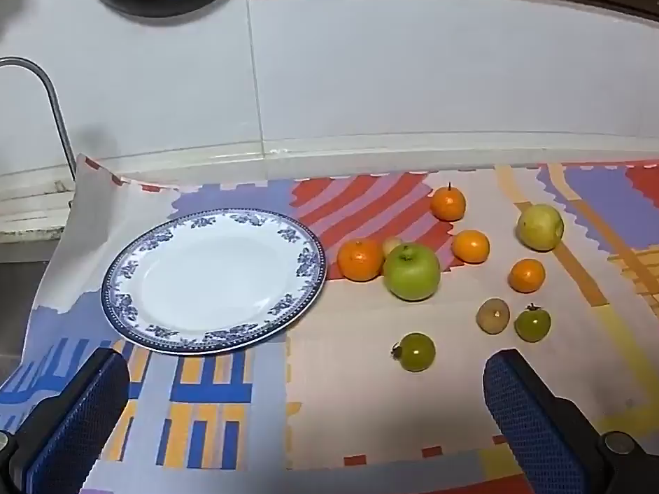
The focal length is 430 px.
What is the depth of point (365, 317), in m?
0.355
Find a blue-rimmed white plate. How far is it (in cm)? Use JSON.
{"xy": [215, 280], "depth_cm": 40.7}
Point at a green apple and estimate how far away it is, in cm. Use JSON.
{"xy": [410, 271], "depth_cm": 34.5}
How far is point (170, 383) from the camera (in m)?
0.303
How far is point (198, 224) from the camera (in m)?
0.479
